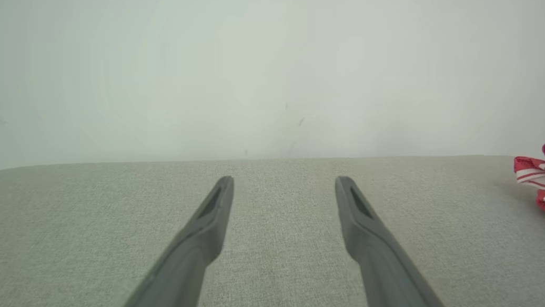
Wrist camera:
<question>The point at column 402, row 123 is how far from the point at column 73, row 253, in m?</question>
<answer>0.64m</answer>
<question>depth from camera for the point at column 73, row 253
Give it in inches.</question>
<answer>9in</answer>
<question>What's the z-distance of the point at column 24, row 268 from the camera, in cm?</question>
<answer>21cm</answer>
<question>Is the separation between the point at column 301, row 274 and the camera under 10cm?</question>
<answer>no</answer>
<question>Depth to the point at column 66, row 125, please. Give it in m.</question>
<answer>0.48m</answer>
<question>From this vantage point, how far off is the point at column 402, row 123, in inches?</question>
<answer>24in</answer>
